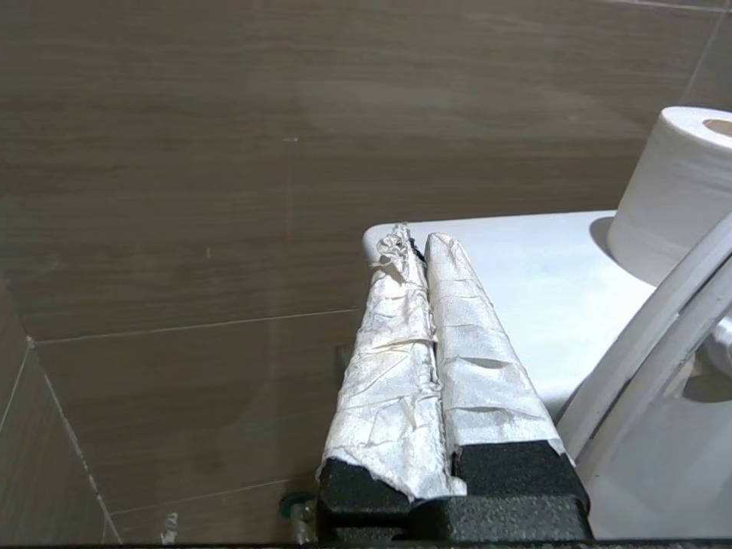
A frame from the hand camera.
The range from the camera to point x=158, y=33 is 33.3 centimeters.
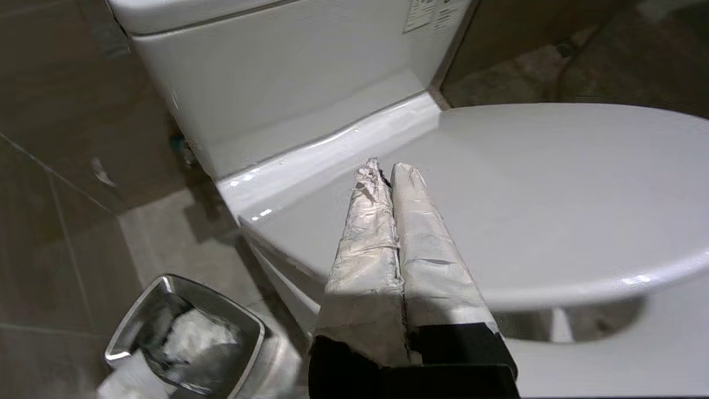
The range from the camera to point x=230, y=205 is 57.0 centimeters.
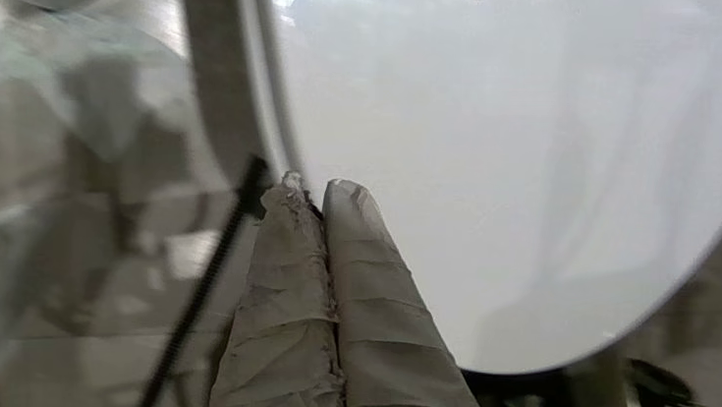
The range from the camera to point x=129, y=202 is 73.2 centimeters.
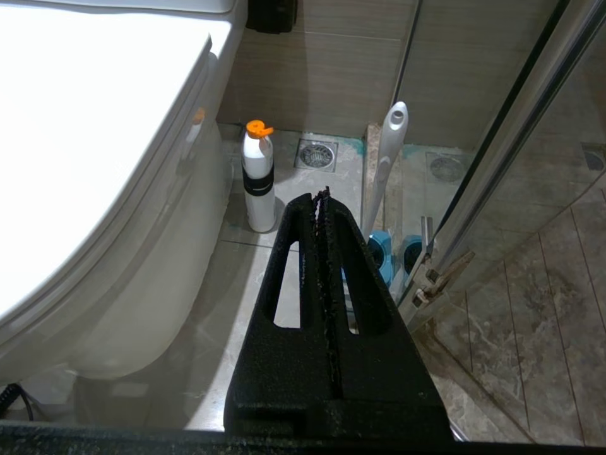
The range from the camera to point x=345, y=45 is 82.8 centimeters.
